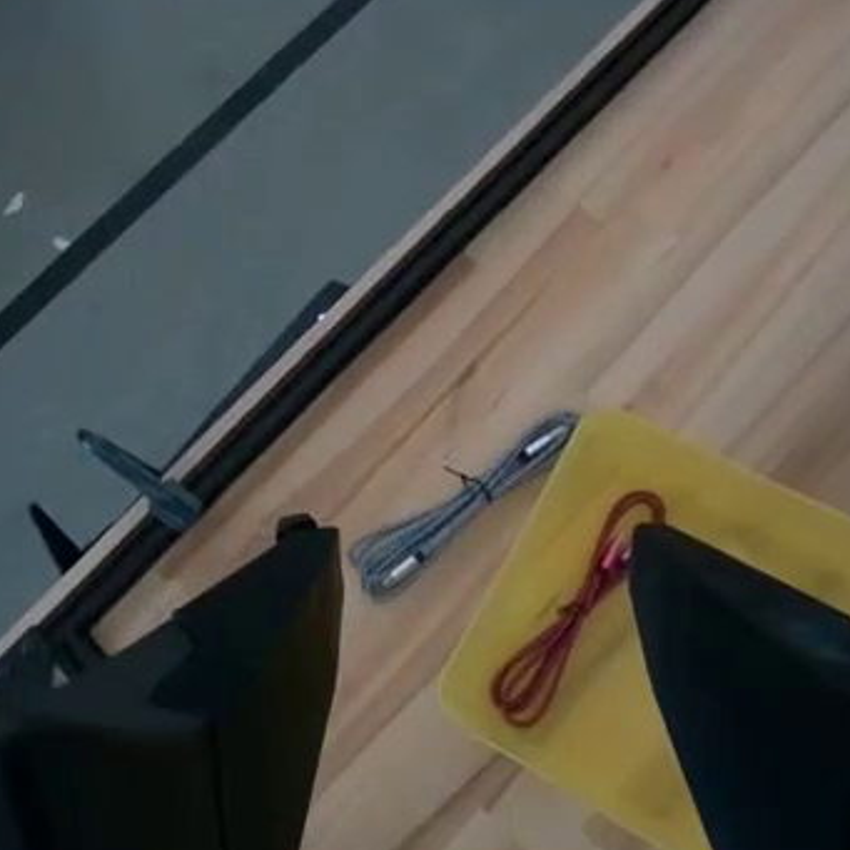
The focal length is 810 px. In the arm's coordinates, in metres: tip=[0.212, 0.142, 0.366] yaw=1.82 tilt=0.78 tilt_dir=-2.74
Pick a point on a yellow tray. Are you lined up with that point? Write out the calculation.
Yellow tray: at (596, 751)
Where the gripper would land, going straight down: (553, 735)
Gap right in the image ≈ 0.023 m
Gap up in the image ≈ -0.009 m
Image right, in the arm's axes = (cos(yaw), sin(yaw)) = (cos(1.82), sin(1.82)) = (-0.247, 0.969)
Image up, in the arm's axes = (-sin(yaw), cos(yaw)) = (-0.969, -0.247)
Move = gap right × image right + gap up × image up = 0.023 × (-0.247, 0.969) + (-0.009) × (-0.969, -0.247) = (0.003, 0.025) m
Goal = tip + move = (0.212, 0.142) + (0.003, 0.025) = (0.215, 0.167) m
Length of the move = √(0.003² + 0.025²) = 0.025 m
Lined up (within 0.02 m)? 0.025 ≥ 0.02, so no
